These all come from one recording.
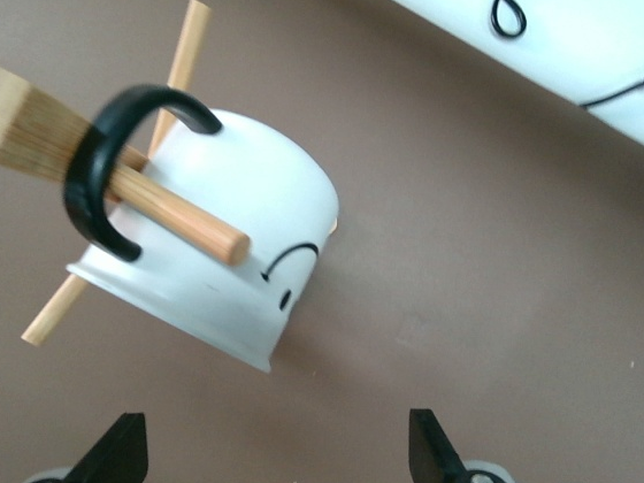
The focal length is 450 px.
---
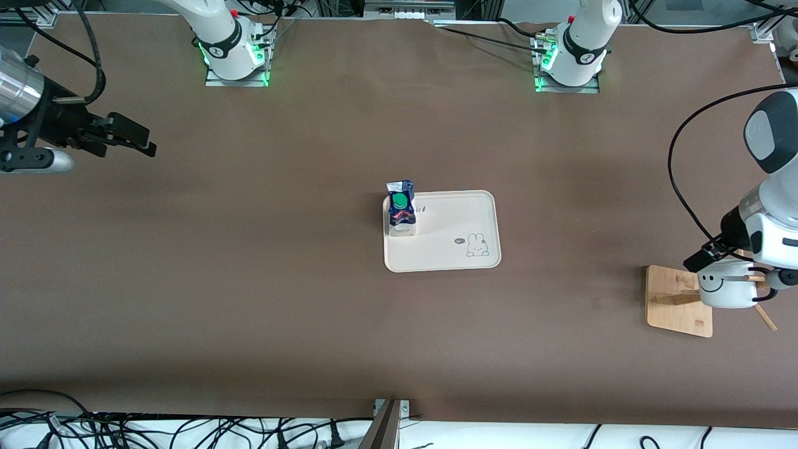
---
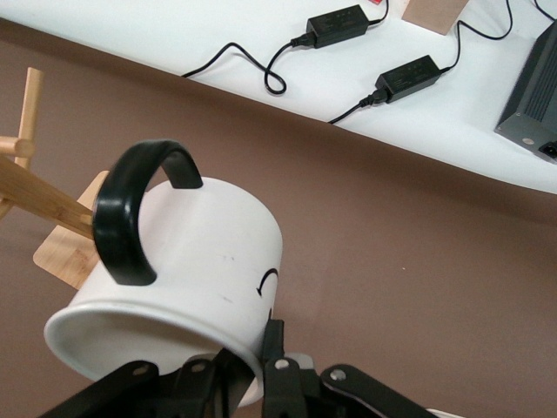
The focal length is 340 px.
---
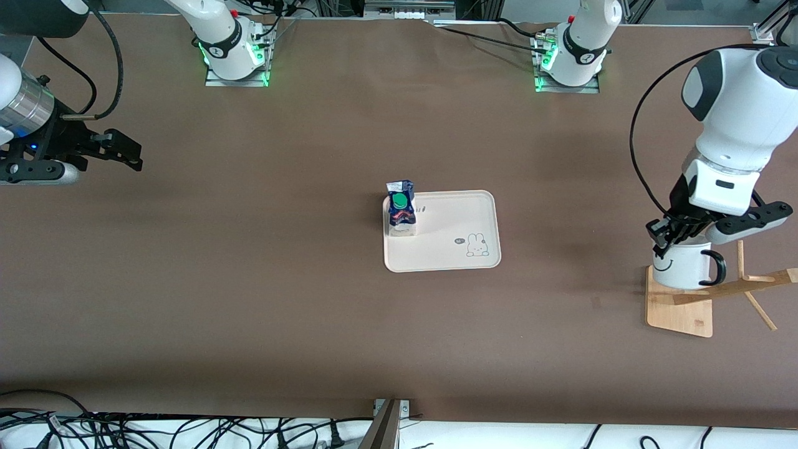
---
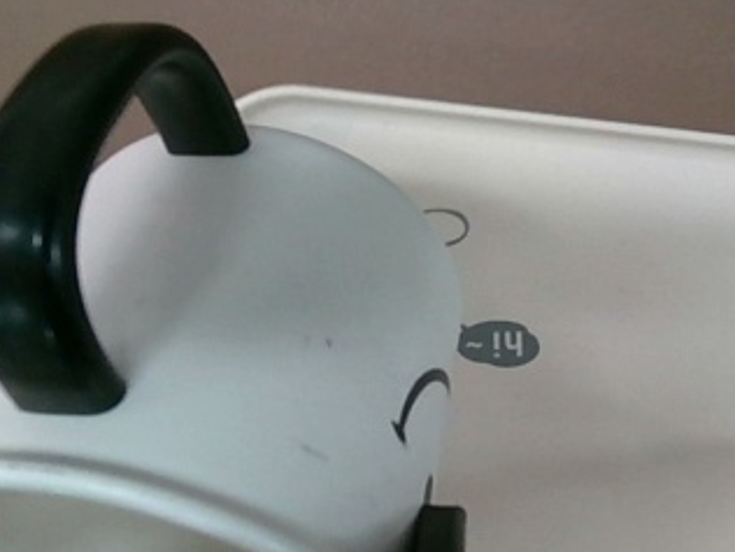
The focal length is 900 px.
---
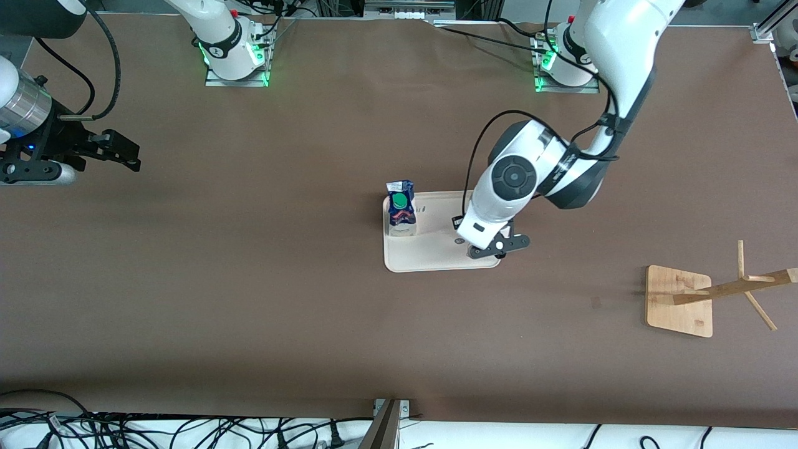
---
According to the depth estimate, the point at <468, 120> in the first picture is 46.3 centimeters from the camera.
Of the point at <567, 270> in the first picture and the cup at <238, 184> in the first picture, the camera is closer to the cup at <238, 184> in the first picture.
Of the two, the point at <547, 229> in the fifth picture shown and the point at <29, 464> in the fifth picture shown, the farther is the point at <547, 229> in the fifth picture shown.
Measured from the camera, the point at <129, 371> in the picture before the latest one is 13.3 centimeters away.
